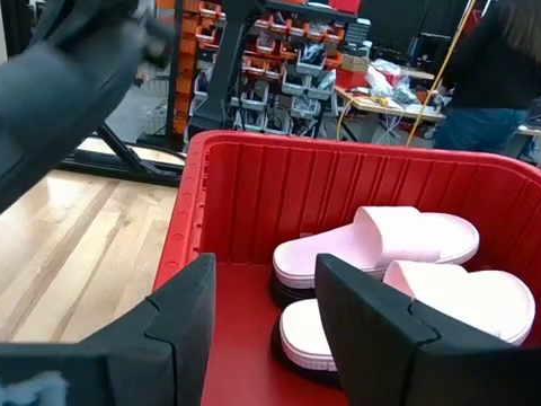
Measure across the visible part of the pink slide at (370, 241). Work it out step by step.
True size ≈ 26.3 cm
Endpoints: (272, 257), (473, 226)
Apparent size = √((473 − 272)² + (257 − 226)²) = 203 px
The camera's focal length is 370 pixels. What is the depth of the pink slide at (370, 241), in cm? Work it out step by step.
Depth = focal length × true size / apparent size = 370 × 26.3 / 203 = 47.9 cm
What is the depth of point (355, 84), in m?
2.46
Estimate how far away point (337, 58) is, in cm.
217.9
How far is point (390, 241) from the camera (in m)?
0.45
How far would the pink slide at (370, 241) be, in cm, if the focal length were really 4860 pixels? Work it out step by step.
Depth = focal length × true size / apparent size = 4860 × 26.3 / 203 = 629.6 cm
